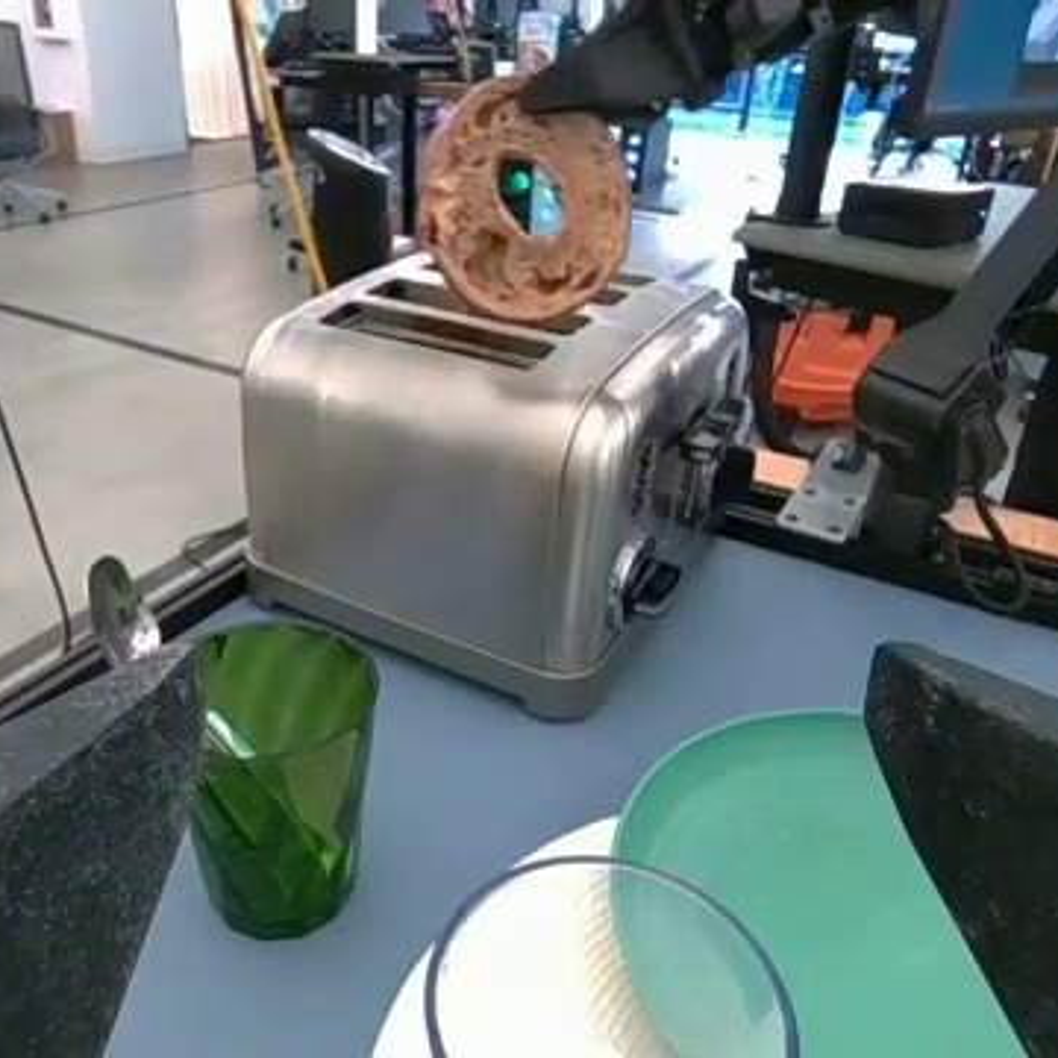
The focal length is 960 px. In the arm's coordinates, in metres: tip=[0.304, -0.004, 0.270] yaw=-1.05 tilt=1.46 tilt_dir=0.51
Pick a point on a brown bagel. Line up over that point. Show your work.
Brown bagel: at (524, 277)
Spot straight below the gripper: below the image
Error right in the image ≈ 0.024 m
Error up in the image ≈ 0.357 m
Image right, in the arm's axes = (cos(yaw), sin(yaw)) = (cos(-1.05), sin(-1.05)) = (0.498, -0.867)
Image up, in the arm's axes = (-sin(yaw), cos(yaw)) = (0.867, 0.498)
Move = error right × image right + error up × image up = 0.024 × (0.498, -0.867) + 0.357 × (0.867, 0.498) = (0.321, 0.157) m
New position = tip + move = (0.304, -0.004) + (0.321, 0.157) = (0.625, 0.153) m
Length of the move = √(0.321² + 0.157²) = 0.357 m
Lined up to begin with (within 0.02 m)? 0.357 ≥ 0.02, so no
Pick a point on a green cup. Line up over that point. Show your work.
Green cup: at (289, 677)
Spot straight below the gripper: below the image
Error right in the image ≈ -0.070 m
Error up in the image ≈ 0.258 m
Image right, in the arm's axes = (cos(yaw), sin(yaw)) = (cos(-1.05), sin(-1.05)) = (0.498, -0.867)
Image up, in the arm's axes = (-sin(yaw), cos(yaw)) = (0.867, 0.498)
Move = error right × image right + error up × image up = -0.070 × (0.498, -0.867) + 0.258 × (0.867, 0.498) = (0.189, 0.189) m
New position = tip + move = (0.304, -0.004) + (0.189, 0.189) = (0.493, 0.185) m
Length of the move = √(0.189² + 0.189²) = 0.267 m
Lined up to begin with (within 0.02 m)? 0.267 ≥ 0.02, so no
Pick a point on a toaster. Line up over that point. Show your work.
Toaster: at (498, 465)
Spot straight below the gripper: below the image
Error right in the image ≈ 0.021 m
Error up in the image ≈ 0.374 m
Image right, in the arm's axes = (cos(yaw), sin(yaw)) = (cos(-1.05), sin(-1.05)) = (0.498, -0.867)
Image up, in the arm's axes = (-sin(yaw), cos(yaw)) = (0.867, 0.498)
Move = error right × image right + error up × image up = 0.021 × (0.498, -0.867) + 0.374 × (0.867, 0.498) = (0.335, 0.168) m
New position = tip + move = (0.304, -0.004) + (0.335, 0.168) = (0.639, 0.164) m
Length of the move = √(0.335² + 0.168²) = 0.375 m
Lined up to begin with (within 0.02 m)? 0.375 ≥ 0.02, so no
